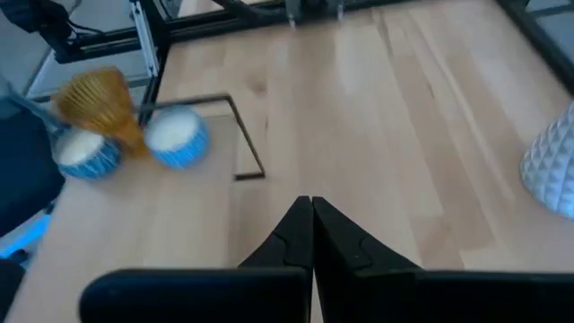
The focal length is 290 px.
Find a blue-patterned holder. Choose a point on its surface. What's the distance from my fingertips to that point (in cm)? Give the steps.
Where the fingertips would meet: pixel (314, 209), depth ≈ 10.9 cm
Blue-patterned holder: pixel (184, 155), depth ≈ 29.2 cm
Ahead = object depth - fingertip depth = 29.2 - 10.9 = 18.3 cm
Right of the fingertips ≈ -11.2 cm
Down from the fingertips ≈ -2.3 cm
Distance = √(ahead² + right² + down²) = √(18.3² + (-11.2)² + (-2.3)²) = 21.6 cm
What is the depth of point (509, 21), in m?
0.553
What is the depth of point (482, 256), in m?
0.353
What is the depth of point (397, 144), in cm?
45.3
